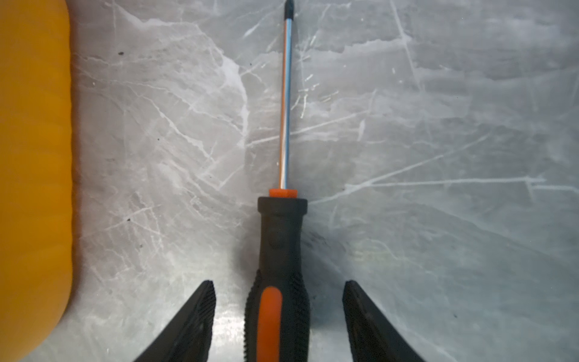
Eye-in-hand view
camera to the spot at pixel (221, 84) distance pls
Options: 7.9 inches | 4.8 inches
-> 4.8 inches
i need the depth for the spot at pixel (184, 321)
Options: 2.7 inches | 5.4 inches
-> 2.7 inches
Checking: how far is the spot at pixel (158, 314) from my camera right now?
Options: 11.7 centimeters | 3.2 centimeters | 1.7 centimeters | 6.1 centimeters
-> 11.7 centimeters
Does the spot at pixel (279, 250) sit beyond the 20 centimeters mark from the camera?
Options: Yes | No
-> No
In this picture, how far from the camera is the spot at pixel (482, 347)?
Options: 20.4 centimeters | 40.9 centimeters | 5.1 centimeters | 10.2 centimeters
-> 10.2 centimeters
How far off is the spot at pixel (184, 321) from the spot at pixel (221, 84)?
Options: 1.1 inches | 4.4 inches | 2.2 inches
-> 4.4 inches
